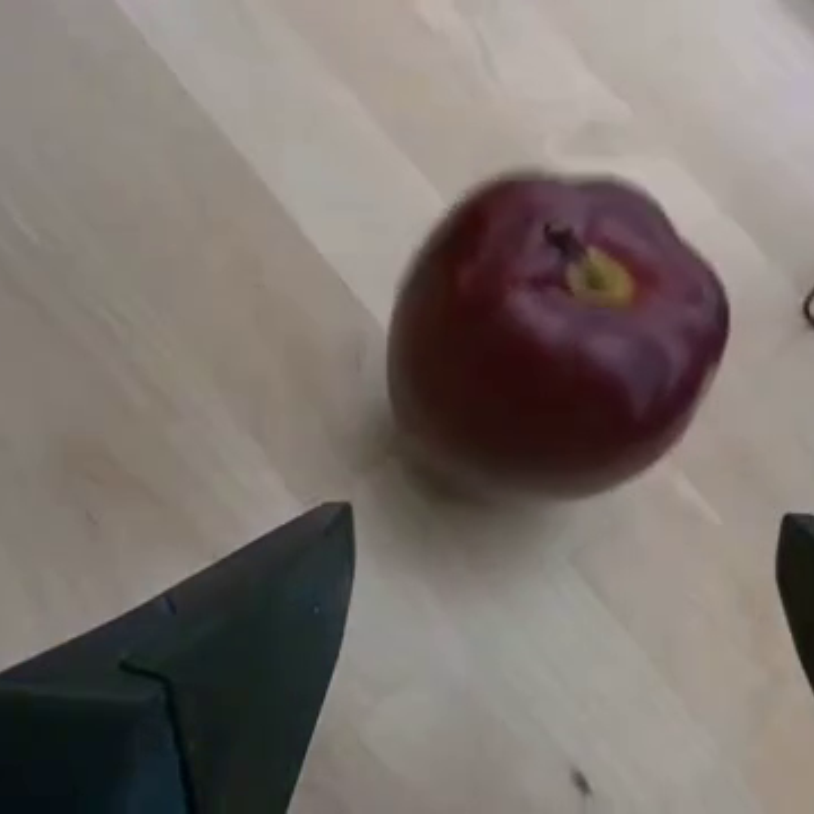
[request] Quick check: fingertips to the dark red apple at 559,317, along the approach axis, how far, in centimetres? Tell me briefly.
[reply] 3.4 centimeters forward.
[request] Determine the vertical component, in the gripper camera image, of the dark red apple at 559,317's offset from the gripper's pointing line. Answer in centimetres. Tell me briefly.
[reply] I'd say 2.5 centimeters up.
